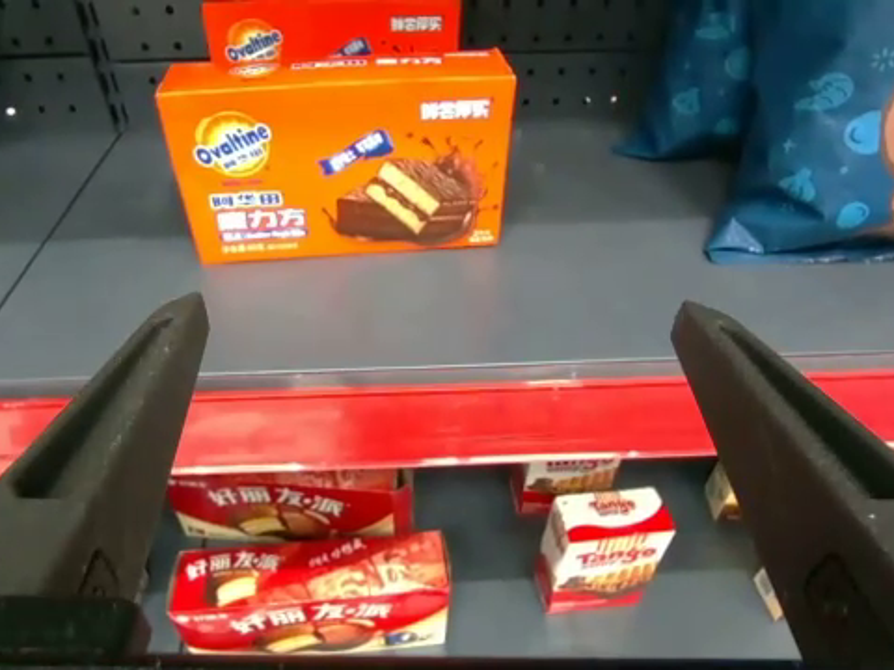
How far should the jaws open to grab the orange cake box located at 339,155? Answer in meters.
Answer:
Probably around 0.106 m.
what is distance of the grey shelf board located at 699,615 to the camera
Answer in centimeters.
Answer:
Roughly 61.8 cm.
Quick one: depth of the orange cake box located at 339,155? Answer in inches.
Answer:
Depth: 12.9 in.
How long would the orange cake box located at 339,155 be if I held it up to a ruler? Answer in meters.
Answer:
That's around 0.181 m.
